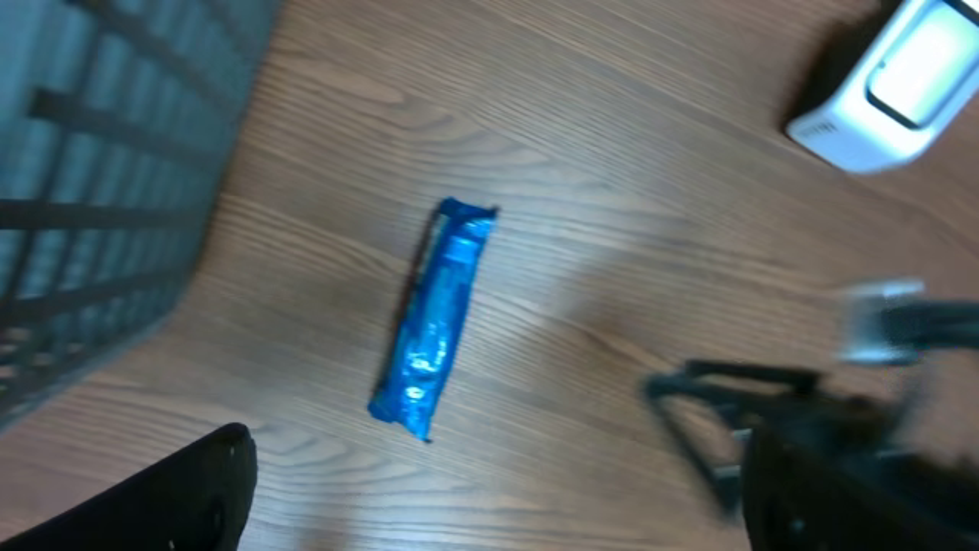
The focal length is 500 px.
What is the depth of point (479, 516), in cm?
43.3
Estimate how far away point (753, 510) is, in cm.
8.3
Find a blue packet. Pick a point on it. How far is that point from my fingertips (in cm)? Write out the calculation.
Where the fingertips would meet: pixel (486, 452), depth ≈ 9.5 cm
Blue packet: pixel (409, 391), depth ≈ 37.5 cm
Ahead = object depth - fingertip depth = 37.5 - 9.5 = 28.0 cm
Right of the fingertips ≈ -6.1 cm
Down from the fingertips ≈ 5.3 cm
Distance = sqrt(ahead^2 + right^2 + down^2) = sqrt(28.0^2 + (-6.1)^2 + 5.3^2) = 29.1 cm
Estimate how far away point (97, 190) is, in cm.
19.0
